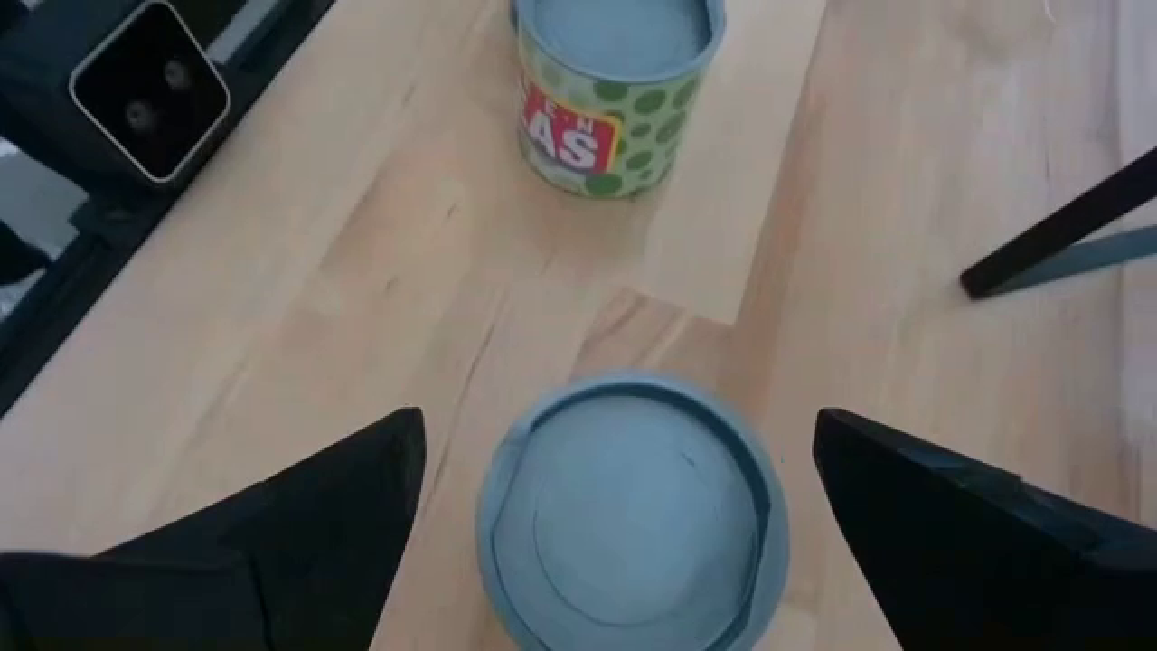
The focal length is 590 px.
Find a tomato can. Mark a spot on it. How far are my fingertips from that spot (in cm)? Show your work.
Where the fingertips would meet: at (631, 428), depth ≈ 10.9 cm
Tomato can: at (630, 510), depth ≈ 13.0 cm
Ahead = object depth - fingertip depth = 13.0 - 10.9 = 2.1 cm
Right of the fingertips ≈ 0.2 cm
Down from the fingertips ≈ 2.2 cm
Straight-line distance = sqrt(ahead^2 + right^2 + down^2) = sqrt(2.1^2 + 0.2^2 + 2.2^2) = 3.0 cm
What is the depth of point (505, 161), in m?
0.22
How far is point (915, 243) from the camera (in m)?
0.22
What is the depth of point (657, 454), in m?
0.13
